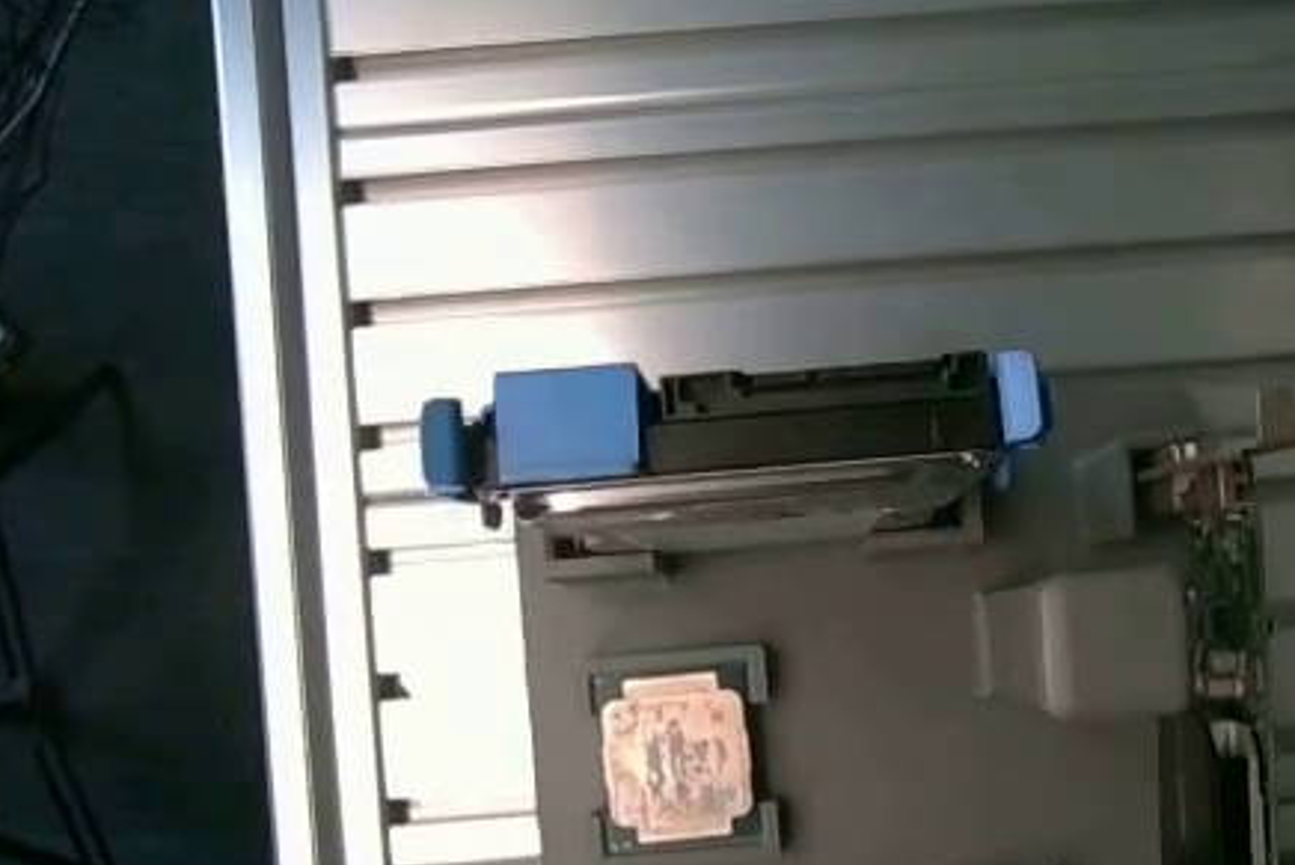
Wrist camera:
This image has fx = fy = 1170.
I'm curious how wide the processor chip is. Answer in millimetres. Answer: Probably around 44 mm.
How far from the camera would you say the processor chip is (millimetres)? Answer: Close to 351 mm.
